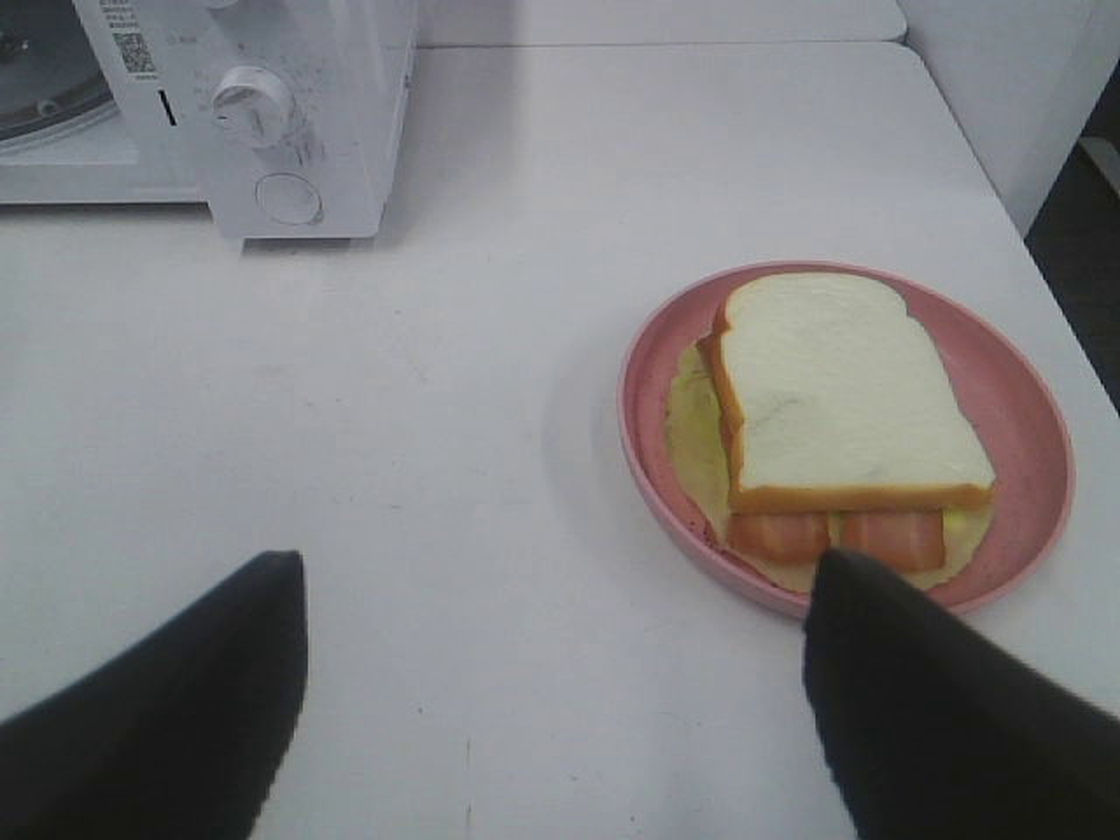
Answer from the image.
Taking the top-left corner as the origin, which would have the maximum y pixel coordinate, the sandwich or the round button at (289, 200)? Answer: the sandwich
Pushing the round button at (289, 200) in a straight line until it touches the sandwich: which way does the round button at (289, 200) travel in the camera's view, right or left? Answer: right
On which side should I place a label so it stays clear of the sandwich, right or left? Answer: left
